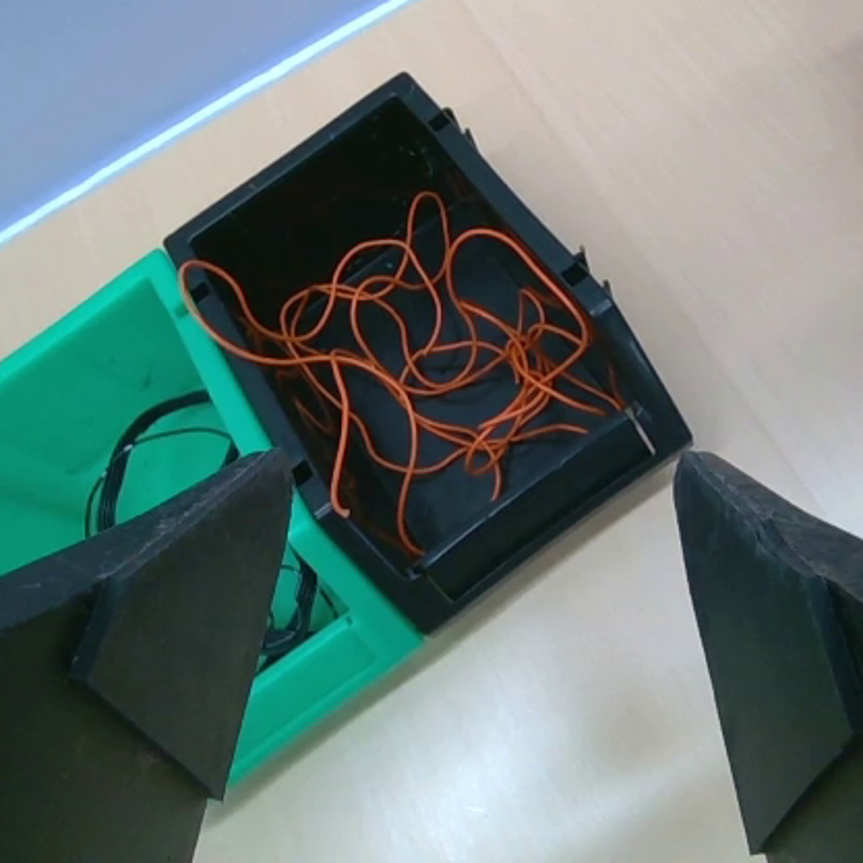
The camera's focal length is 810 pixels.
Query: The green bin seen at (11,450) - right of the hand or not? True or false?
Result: false
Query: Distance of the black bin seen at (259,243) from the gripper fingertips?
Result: ~22.1cm
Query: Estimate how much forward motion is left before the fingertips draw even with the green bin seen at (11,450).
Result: ~10.9cm
